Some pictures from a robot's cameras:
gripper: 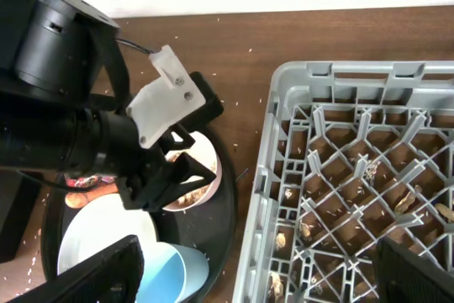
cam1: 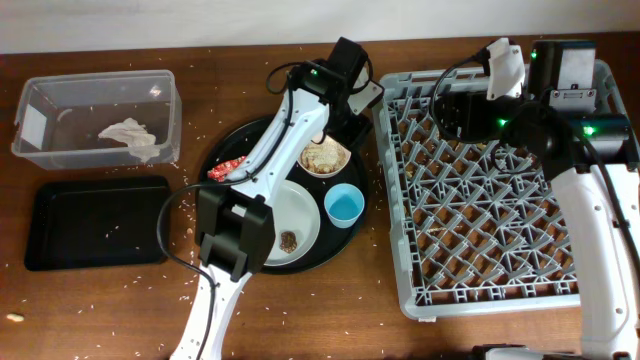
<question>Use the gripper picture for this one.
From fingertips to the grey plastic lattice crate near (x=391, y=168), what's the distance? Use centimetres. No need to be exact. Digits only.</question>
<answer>30</answer>
